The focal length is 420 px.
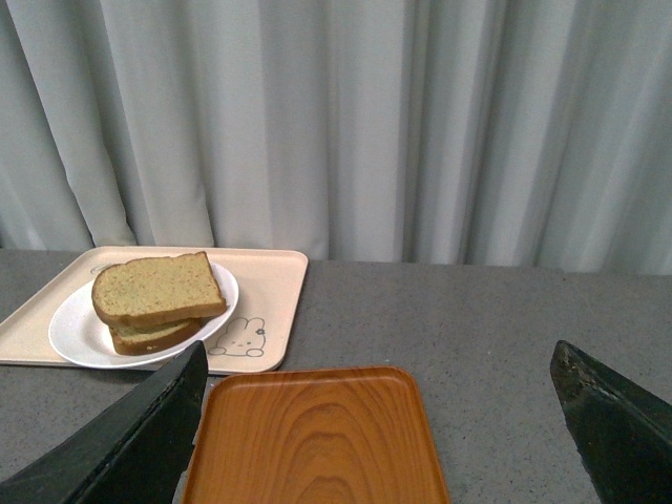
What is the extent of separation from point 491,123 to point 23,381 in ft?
2.246

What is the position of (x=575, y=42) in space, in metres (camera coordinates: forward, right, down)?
(0.528, 0.305, -0.274)

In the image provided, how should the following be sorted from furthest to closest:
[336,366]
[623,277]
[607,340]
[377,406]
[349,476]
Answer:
1. [623,277]
2. [607,340]
3. [336,366]
4. [377,406]
5. [349,476]

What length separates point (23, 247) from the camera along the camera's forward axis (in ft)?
2.393

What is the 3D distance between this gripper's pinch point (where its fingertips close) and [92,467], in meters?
0.059

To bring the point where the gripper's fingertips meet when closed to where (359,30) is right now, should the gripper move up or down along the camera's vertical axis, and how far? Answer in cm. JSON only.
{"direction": "up", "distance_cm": 30.7}

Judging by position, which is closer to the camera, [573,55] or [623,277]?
[573,55]

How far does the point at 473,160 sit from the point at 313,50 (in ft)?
0.885

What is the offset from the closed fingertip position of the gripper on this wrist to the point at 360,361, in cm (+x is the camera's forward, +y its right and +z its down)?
(38.8, 2.0, 10.0)

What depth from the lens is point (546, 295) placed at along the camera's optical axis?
0.601m

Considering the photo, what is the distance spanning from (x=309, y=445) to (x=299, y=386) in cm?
7.3

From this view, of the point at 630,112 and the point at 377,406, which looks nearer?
the point at 377,406

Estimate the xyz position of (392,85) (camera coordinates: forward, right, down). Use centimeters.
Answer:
(55.0, 7.3, -22.6)

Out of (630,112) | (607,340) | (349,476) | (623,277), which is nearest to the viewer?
(349,476)

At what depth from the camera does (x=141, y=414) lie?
7.3 centimetres

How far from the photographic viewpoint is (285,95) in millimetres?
554

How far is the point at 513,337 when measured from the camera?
52.3 centimetres

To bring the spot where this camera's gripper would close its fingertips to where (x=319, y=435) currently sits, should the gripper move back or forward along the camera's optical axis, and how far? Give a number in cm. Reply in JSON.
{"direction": "forward", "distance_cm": 30.1}

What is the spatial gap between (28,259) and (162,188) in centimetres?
28.9

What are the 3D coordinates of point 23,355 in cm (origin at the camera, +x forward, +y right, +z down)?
(49.7, -37.5, 11.8)

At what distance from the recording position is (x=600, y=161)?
0.599 metres

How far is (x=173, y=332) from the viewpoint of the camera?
1.574ft

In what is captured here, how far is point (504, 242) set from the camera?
0.667m

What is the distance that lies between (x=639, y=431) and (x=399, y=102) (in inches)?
21.38

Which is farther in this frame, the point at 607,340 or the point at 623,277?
the point at 623,277

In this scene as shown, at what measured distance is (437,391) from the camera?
17.64 inches

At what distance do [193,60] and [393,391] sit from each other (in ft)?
1.619
